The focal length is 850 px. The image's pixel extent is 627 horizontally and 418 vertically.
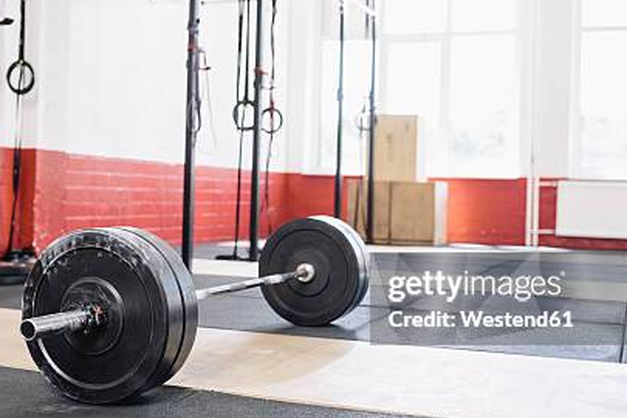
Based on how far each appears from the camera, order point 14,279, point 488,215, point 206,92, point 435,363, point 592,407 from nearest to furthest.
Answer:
point 592,407, point 435,363, point 14,279, point 206,92, point 488,215

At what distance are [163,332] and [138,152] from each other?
560cm

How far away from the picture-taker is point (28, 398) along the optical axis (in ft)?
7.27

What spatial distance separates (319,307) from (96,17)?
4.18 metres

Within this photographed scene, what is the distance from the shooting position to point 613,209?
947cm

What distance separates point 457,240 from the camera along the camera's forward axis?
10236mm

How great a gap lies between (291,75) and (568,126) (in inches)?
139

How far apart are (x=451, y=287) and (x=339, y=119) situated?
276 centimetres

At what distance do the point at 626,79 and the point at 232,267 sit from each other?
578 centimetres

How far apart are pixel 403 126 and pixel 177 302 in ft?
25.0

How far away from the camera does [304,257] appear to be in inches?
137

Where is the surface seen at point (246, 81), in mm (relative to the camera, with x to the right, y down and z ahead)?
(-494, -947, 6299)

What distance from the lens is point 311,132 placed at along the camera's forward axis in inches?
437

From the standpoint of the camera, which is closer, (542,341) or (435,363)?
(435,363)

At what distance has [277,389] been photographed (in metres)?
2.42

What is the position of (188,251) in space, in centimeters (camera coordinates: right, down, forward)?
(-67, 23, 451)

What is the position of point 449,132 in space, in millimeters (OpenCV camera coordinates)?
(1654, -932, 10421)

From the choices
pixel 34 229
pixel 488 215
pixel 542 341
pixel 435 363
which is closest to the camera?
pixel 435 363

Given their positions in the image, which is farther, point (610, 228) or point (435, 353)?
point (610, 228)

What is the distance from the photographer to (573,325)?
3.82 metres

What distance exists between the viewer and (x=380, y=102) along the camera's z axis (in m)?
10.8

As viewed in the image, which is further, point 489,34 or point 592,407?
point 489,34

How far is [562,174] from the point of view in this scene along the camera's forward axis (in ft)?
32.1
